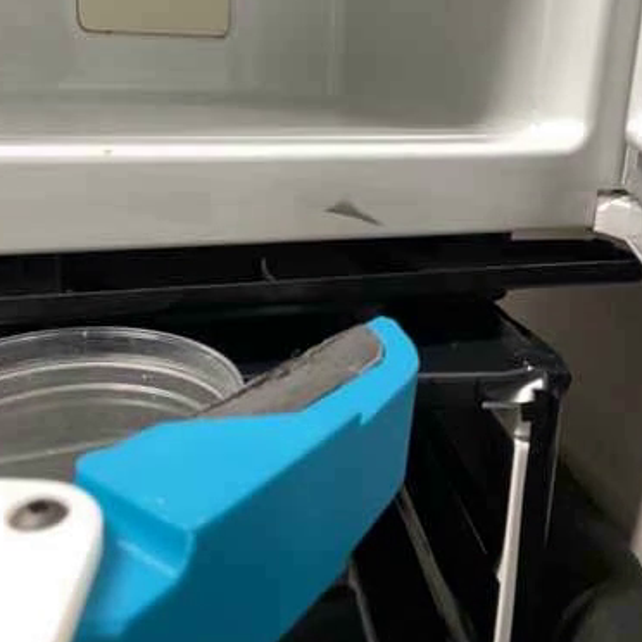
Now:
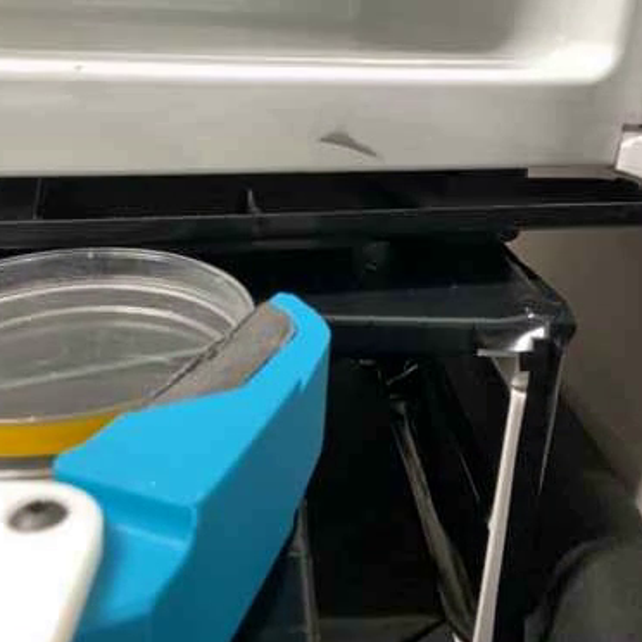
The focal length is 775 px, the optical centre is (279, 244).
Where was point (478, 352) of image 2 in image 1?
[483, 405]
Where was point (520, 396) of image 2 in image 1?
[523, 445]
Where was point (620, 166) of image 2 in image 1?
[597, 228]
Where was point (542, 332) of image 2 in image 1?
[541, 383]
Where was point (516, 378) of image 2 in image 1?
[519, 429]
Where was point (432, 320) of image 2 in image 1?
[437, 375]
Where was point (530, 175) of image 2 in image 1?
[515, 238]
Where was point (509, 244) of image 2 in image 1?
[499, 302]
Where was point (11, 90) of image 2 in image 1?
[44, 174]
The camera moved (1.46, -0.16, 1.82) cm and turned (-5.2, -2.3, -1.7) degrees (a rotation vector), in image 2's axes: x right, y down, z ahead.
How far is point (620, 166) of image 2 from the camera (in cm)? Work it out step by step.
Match in image 1: (597, 228)
Lens distortion: small
Corrected for the turn = (597, 228) rotated by (5.2, 2.3, 1.7) degrees = (637, 167)
Parallax in x = 637 - 620 = 17 px
Pixels from centre = 637 - 279 = 358 px
Depth = (focal length * move right - pixels from centre * move ahead) / parallax = (775 * 1.46 - 358 * 1.82) / 17 = (1131.5 - 651.56) / 17 = 479.94 / 17 = 28.2 cm
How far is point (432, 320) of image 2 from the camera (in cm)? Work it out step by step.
Match in image 1: (437, 375)
Lens distortion: small
Corrected for the turn = (437, 375) rotated by (5.2, 2.3, 1.7) degrees = (465, 309)
Parallax in x = 465 - 432 = 33 px
Pixels from centre = 465 - 279 = 186 px
Depth = (focal length * move right - pixels from centre * move ahead) / parallax = (775 * 1.46 - 186 * 1.82) / 33 = (1131.5 - 338.52) / 33 = 792.98 / 33 = 24.0 cm
